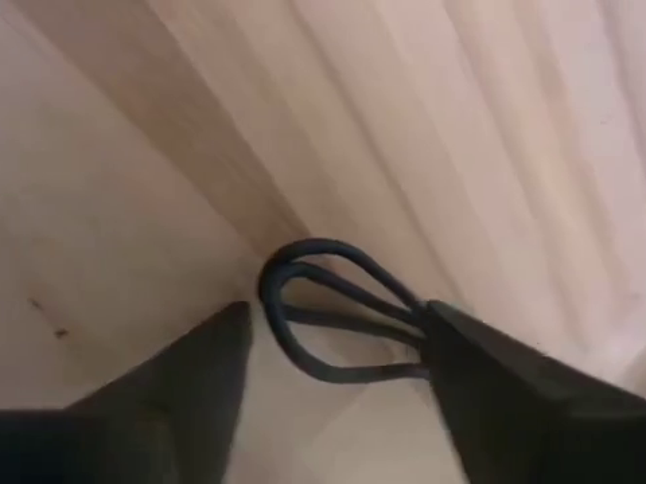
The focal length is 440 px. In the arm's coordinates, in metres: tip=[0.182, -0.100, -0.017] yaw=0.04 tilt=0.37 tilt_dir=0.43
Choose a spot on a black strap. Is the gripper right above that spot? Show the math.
Black strap: pixel (283, 269)
Going straight down, the gripper lands at: (334, 314)
Gap right in the image ≈ -0.013 m
Gap up in the image ≈ 0.014 m
Image right, in the arm's axes = (cos(yaw), sin(yaw)) = (cos(0.04), sin(0.04)) = (0.999, 0.040)
Image up, in the arm's axes = (-sin(yaw), cos(yaw)) = (-0.040, 0.999)
Move = gap right × image right + gap up × image up = -0.013 × (0.999, 0.040) + 0.014 × (-0.040, 0.999) = (-0.014, 0.013) m
Target = tip + move = (0.182, -0.100) + (-0.014, 0.013) = (0.168, -0.087) m
Distance to move = √((-0.014)² + 0.013²) = 0.019 m
Lined up (within 0.02 m)? 0.019 < 0.02, so yes
